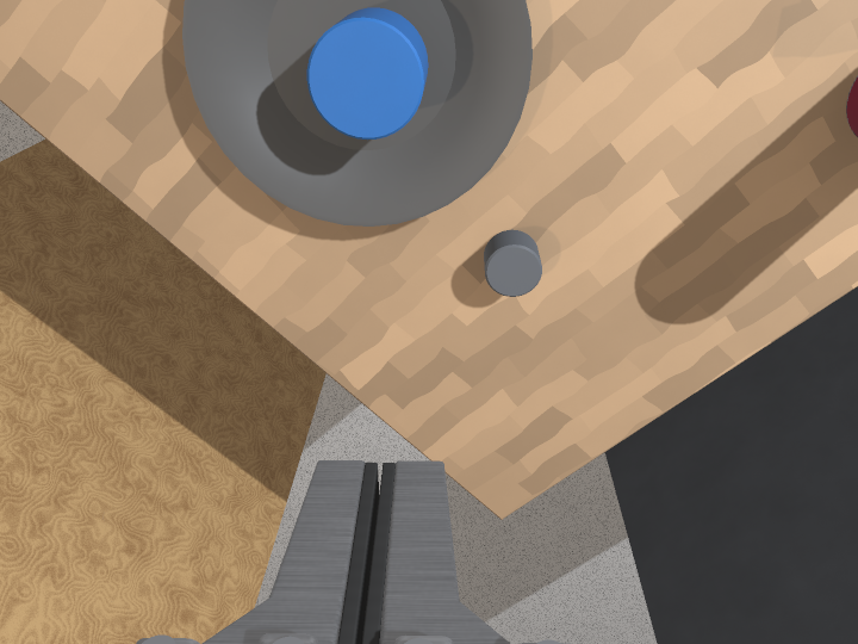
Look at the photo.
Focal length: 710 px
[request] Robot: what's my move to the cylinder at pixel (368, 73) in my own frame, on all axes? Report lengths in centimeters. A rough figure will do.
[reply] 2 left; 3 up; 24 forward
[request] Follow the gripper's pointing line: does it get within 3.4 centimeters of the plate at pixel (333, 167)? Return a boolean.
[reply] False
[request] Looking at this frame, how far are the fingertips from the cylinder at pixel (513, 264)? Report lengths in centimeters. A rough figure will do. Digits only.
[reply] 29
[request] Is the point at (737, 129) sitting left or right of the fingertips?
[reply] right
